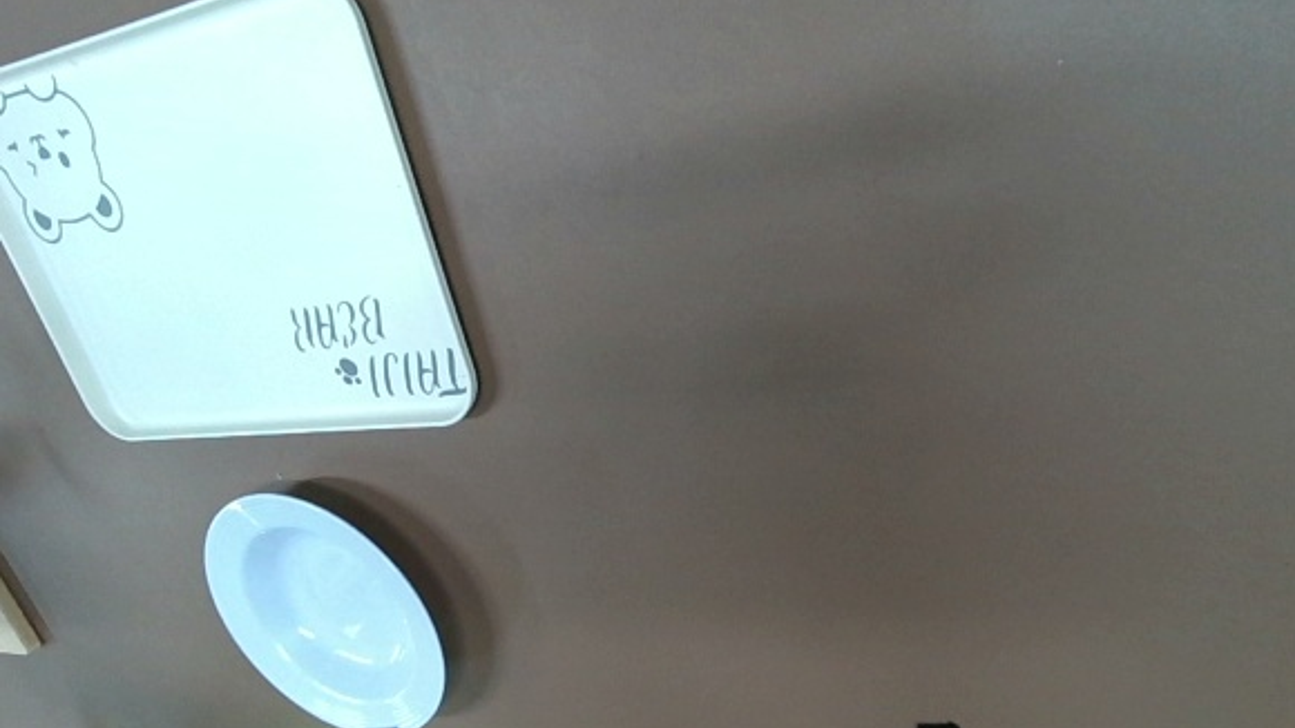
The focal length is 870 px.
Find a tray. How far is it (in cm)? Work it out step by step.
Position in the image: (215, 231)
Edges: (147, 21), (279, 432)
Size in the image = sqrt((279 - 147)**2 + (432 - 21)**2) = 432 px
True size ~ 26.8 cm
Depth = focal length * true size / size in the image = 870 * 26.8 / 432 = 54.0 cm
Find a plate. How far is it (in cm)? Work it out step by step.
Position in the image: (315, 604)
Edges: (221, 511), (427, 718)
Size in the image = sqrt((427 - 221)**2 + (718 - 511)**2) = 292 px
True size ~ 21.7 cm
Depth = focal length * true size / size in the image = 870 * 21.7 / 292 = 64.7 cm
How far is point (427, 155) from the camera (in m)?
0.484
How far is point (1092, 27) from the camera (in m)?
0.346
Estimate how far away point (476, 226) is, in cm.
49.1
